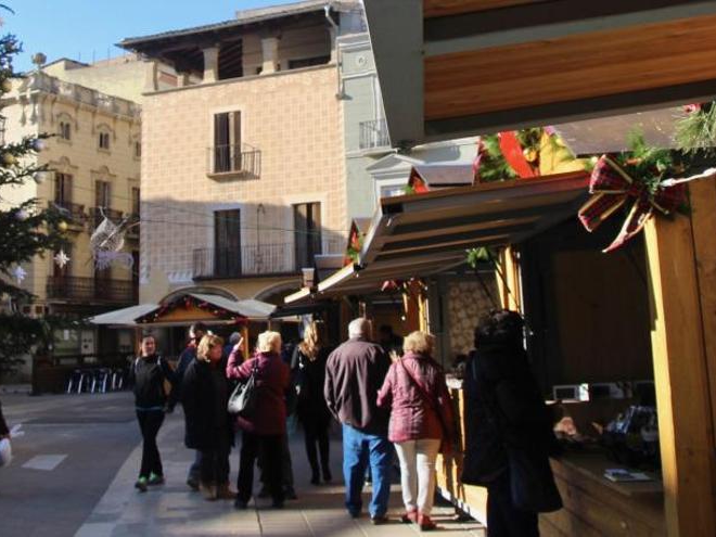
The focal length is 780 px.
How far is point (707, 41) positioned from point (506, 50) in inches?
24.6

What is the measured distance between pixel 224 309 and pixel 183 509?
8772mm

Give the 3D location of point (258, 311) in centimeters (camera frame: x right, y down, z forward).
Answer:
(-221, 97, 1734)

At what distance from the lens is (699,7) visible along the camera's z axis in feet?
6.77

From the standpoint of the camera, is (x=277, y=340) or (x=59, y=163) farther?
(x=59, y=163)

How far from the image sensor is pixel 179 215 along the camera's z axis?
2758 centimetres

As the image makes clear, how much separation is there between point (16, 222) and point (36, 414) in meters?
7.41

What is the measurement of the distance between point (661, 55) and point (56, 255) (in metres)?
12.0

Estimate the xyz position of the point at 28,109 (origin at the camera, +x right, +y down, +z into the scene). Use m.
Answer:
(-14.53, -7.04, 34.08)

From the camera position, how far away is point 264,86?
26.9 m

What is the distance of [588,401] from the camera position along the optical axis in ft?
17.7

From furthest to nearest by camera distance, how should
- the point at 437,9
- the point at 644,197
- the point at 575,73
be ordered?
the point at 644,197 → the point at 575,73 → the point at 437,9

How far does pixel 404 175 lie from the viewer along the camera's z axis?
2503cm

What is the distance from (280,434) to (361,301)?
6600mm

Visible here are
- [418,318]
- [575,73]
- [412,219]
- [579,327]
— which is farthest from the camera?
[418,318]

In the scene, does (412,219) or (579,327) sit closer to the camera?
(412,219)

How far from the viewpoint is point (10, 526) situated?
6580mm

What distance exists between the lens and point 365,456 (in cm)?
652

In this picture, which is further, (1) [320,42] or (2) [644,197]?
(1) [320,42]

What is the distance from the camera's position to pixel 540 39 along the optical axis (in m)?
2.15

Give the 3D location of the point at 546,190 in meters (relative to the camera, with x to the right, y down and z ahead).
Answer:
(1.03, -0.43, 4.34)

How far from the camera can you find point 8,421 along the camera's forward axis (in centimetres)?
1638

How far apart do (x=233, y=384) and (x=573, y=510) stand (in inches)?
175
